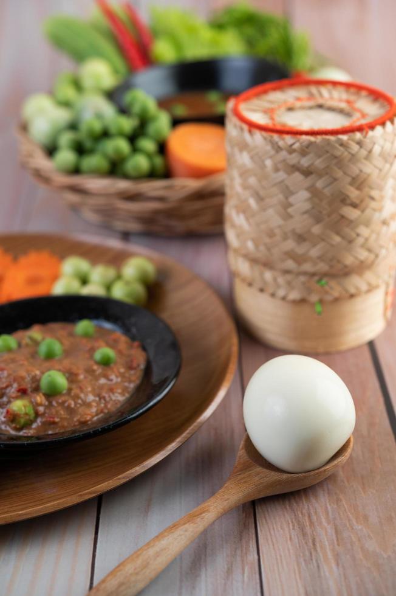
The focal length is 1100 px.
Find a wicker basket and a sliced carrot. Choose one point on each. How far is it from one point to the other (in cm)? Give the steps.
Wicker basket: pixel (132, 197), depth: about 96.4 cm
Sliced carrot: pixel (196, 149), depth: about 99.3 cm
Offset in the image plane: about 7.2 cm
Depth offset = 99.3 - 96.4 = 2.9 cm
Total distance = sqrt(offset in the image plane^2 + depth offset^2) = sqrt(7.2^2 + 2.9^2) = 7.8 cm
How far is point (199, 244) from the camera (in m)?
1.00
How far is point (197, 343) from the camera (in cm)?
84.7
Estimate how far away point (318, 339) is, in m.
0.85
